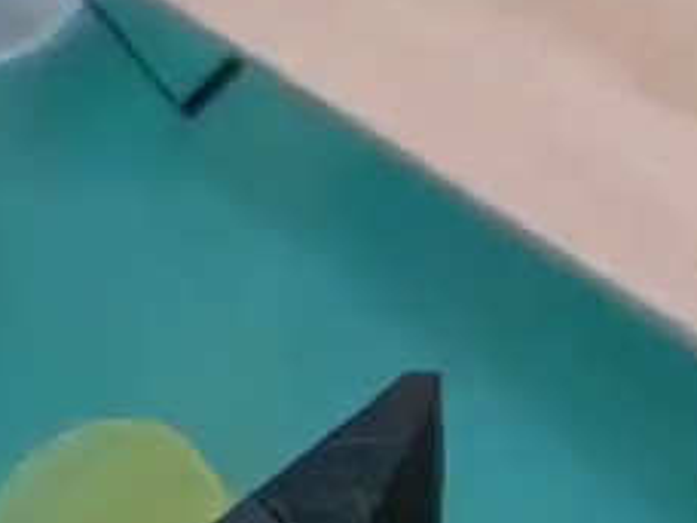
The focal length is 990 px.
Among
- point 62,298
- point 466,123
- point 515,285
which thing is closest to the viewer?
point 466,123

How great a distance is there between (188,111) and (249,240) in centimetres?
9.9

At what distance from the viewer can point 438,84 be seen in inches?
12.24

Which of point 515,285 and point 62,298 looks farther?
point 62,298

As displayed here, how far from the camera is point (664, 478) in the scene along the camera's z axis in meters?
0.378

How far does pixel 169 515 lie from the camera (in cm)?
43.5

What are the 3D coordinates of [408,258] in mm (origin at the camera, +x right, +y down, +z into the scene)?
(30, -2, 468)

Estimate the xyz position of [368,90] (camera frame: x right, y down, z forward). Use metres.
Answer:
(0.007, -0.055, 0.320)

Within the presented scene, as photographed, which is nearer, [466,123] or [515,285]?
[466,123]

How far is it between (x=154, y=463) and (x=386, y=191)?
167 mm

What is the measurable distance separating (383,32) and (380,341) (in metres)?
0.165

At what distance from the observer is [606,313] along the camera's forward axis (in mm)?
419

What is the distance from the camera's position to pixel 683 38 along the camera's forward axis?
0.938 ft

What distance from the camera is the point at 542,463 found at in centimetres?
39.9

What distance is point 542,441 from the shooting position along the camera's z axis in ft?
1.322

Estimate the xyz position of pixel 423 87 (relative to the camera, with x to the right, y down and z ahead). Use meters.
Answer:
(0.025, -0.055, 0.312)

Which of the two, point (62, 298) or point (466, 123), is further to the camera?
point (62, 298)

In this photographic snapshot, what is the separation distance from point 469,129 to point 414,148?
1.8cm

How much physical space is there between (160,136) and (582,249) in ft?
1.131

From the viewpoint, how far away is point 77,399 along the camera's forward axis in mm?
494

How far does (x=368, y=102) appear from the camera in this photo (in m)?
0.318

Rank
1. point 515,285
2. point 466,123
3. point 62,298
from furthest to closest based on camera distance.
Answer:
point 62,298, point 515,285, point 466,123

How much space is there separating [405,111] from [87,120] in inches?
12.73
